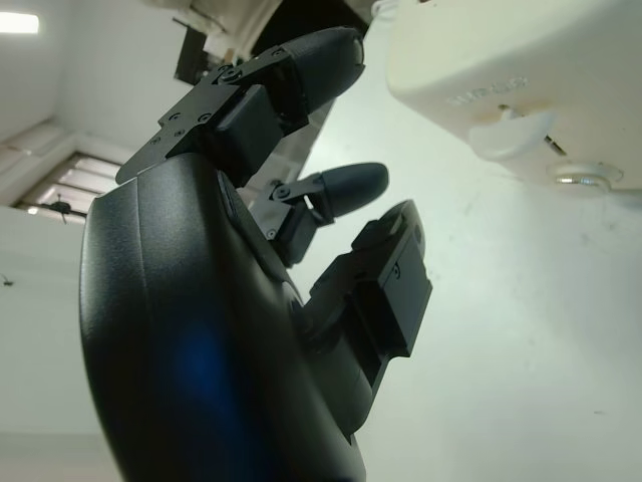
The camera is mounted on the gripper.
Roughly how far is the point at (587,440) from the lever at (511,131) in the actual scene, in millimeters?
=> Around 188 millimeters, point to point.
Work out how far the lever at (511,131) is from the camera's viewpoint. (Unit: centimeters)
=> Somewhere near 13.7 centimeters.
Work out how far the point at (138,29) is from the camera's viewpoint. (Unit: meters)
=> 3.193 meters or so.
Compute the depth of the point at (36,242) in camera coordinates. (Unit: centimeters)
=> Approximately 260.3 centimeters.
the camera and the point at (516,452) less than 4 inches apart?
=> No
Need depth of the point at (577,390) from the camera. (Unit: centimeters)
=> 18.2 centimeters.
